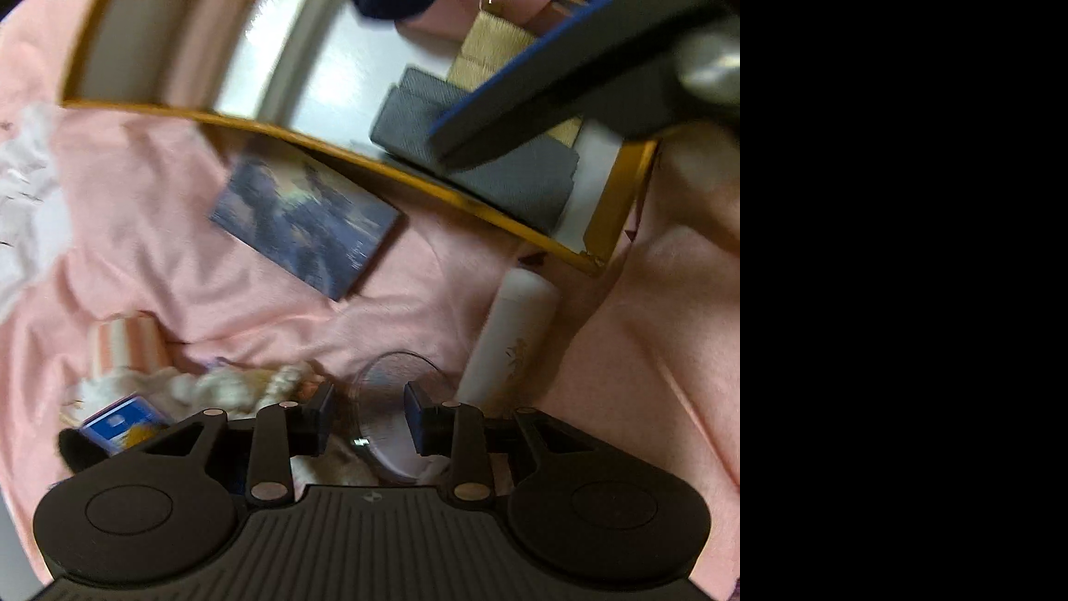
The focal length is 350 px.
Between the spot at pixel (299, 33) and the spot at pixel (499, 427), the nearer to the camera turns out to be the spot at pixel (499, 427).
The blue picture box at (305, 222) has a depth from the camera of 16.6 cm.
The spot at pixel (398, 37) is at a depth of 14.9 cm.
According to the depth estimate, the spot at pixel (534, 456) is 6.6 cm from the camera.
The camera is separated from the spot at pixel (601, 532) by 4.0 cm.
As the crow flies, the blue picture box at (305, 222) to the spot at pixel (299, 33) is 12.4 cm.
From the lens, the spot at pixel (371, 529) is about 5.0 cm away.
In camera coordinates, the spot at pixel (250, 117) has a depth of 16.7 cm.
